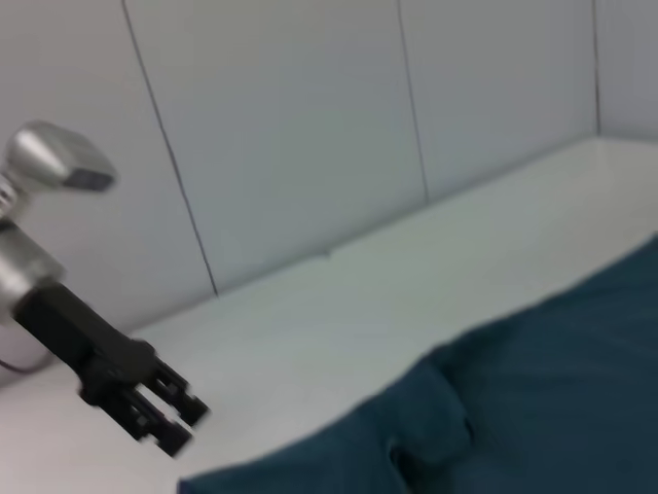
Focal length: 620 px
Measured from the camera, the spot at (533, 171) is 1.097m away.
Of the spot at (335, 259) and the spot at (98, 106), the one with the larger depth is the spot at (335, 259).
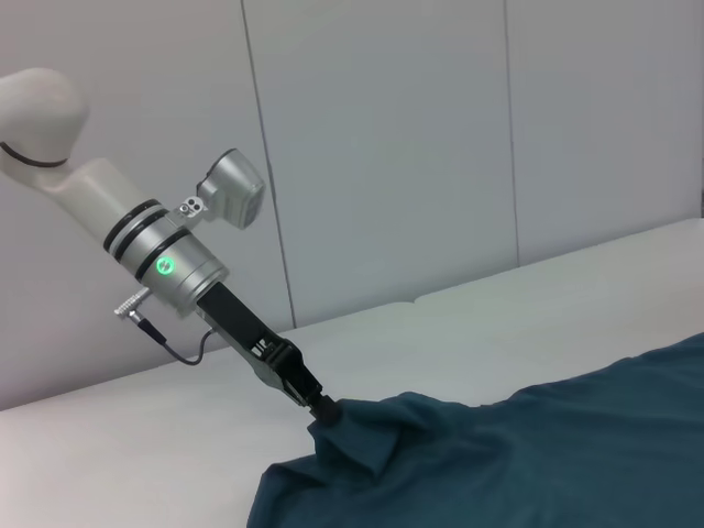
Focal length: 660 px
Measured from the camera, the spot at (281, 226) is 0.902m away.
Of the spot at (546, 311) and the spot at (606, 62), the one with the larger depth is the spot at (606, 62).
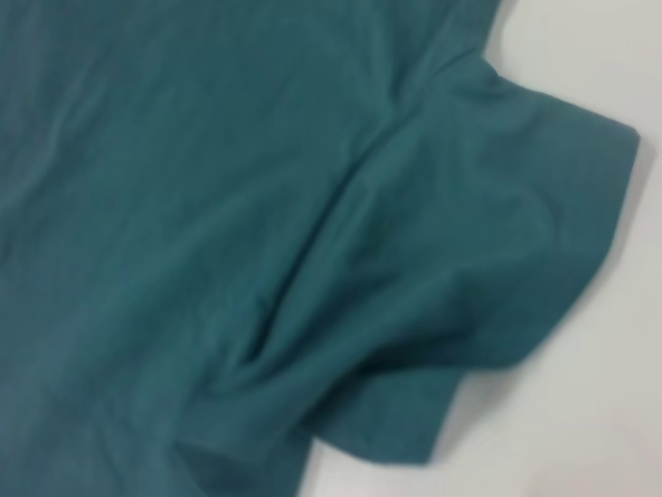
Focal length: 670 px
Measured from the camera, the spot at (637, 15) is 0.301m away.
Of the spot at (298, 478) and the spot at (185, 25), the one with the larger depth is the spot at (185, 25).
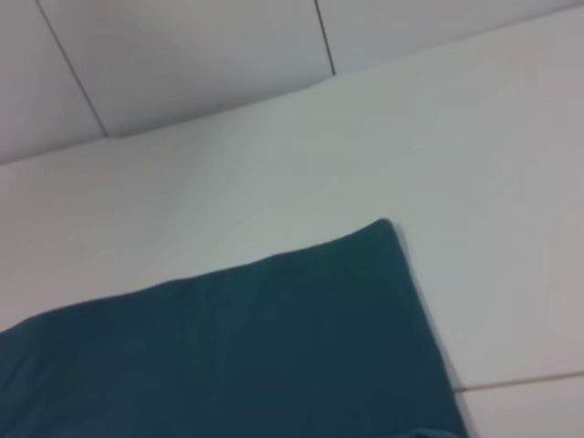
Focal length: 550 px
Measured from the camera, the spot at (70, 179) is 0.839m away.
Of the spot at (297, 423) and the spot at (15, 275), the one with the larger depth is the spot at (15, 275).
